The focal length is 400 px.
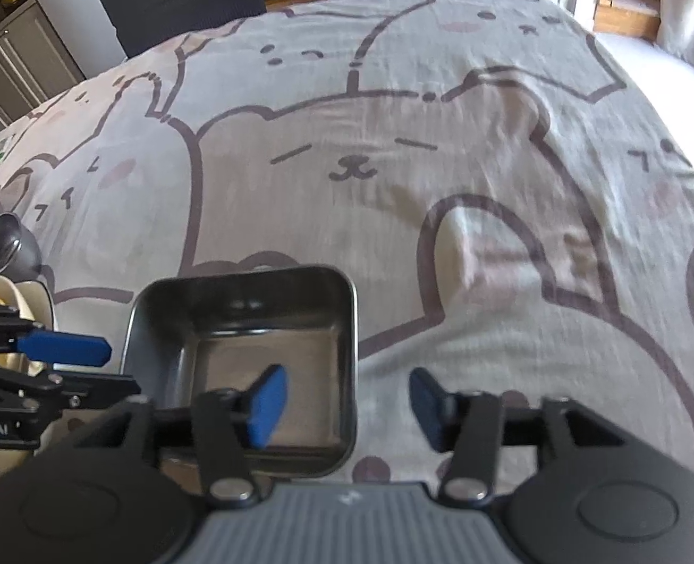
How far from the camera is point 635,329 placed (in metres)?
0.201

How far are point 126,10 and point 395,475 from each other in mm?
1084

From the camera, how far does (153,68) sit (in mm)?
463

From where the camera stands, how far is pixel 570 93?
0.306 metres

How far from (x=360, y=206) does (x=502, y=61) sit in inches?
9.37

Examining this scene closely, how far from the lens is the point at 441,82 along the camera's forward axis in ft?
1.097

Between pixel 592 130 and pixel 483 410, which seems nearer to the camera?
pixel 483 410

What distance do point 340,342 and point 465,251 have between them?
3.83 inches

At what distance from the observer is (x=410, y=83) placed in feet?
1.115

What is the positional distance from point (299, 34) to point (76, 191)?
0.326 meters

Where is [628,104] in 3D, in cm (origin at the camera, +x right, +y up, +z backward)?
(28.0, 17.7, -29.0)

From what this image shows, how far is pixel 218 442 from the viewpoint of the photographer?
0.227 feet

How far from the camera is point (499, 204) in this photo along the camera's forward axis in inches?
10.26

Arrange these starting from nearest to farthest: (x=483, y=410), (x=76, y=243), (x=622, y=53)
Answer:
1. (x=483, y=410)
2. (x=76, y=243)
3. (x=622, y=53)

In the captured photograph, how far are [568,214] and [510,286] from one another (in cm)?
7.9

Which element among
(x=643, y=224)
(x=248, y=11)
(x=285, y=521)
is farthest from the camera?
(x=248, y=11)

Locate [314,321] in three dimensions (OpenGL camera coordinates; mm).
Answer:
(-19, -23, -232)

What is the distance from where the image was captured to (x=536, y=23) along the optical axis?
1.235ft

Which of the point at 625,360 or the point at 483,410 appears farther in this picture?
the point at 625,360

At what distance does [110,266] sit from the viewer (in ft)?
0.975

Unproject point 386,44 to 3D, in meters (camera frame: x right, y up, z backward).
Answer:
(0.043, 0.262, -0.380)

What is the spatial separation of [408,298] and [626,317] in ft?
0.474
